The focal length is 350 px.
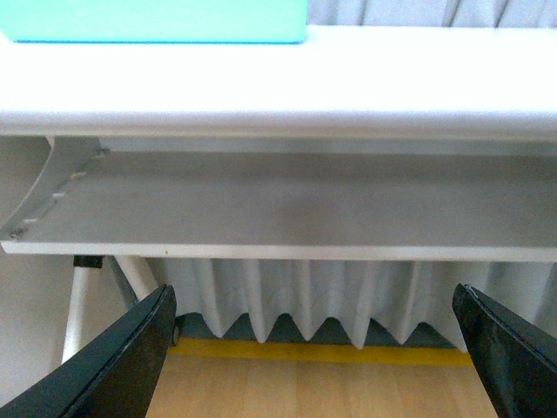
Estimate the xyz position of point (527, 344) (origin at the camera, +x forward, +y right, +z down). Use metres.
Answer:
(0.073, 0.053, 0.028)

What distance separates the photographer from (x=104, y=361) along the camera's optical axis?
2.68 inches

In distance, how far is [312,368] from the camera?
0.822 metres

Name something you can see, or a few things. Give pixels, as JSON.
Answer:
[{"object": "turquoise box", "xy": [157, 19]}]

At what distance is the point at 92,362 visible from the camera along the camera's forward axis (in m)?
0.068

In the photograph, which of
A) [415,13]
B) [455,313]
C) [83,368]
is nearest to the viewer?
[83,368]

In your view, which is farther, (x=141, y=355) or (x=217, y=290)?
(x=217, y=290)

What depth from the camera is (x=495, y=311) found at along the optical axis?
0.276 ft

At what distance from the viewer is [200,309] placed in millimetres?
839

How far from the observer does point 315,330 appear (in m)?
0.833

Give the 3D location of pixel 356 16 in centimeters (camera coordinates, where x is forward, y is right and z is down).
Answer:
(52.4, 11.9, -30.1)

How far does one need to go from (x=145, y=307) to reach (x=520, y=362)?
0.087m

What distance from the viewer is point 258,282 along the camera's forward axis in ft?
2.565

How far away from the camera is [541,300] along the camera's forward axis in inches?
28.28

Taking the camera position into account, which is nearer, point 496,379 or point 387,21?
point 496,379

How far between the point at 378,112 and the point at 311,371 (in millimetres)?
755
